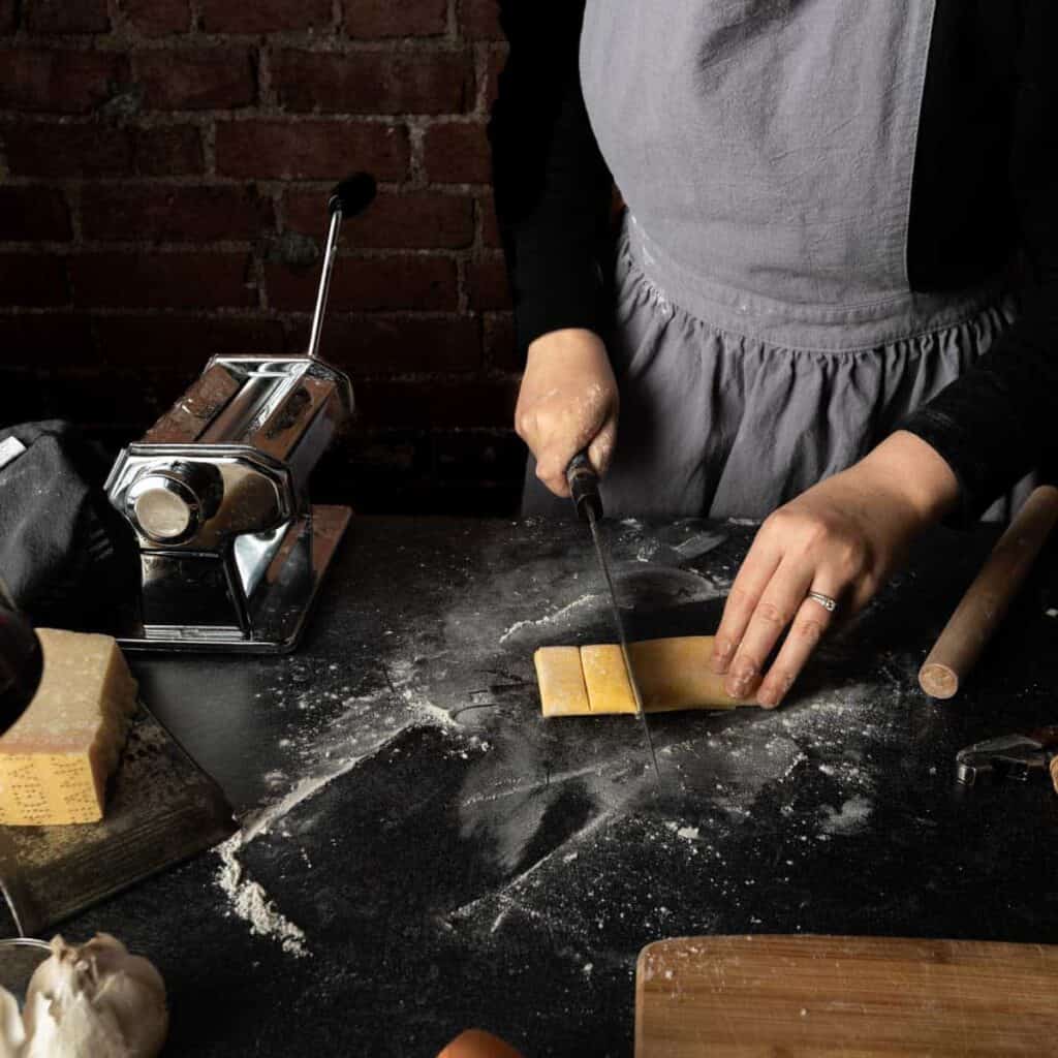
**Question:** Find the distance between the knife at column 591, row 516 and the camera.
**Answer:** 1.21 m.

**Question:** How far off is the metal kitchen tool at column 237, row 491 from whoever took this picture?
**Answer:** 1.17 m.

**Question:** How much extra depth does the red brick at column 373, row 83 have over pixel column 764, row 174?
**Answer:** 0.46 m.

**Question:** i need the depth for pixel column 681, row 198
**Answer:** 1.29 m.

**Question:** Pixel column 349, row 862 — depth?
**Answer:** 1.04 m.

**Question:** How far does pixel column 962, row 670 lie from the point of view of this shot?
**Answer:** 1.15 m.

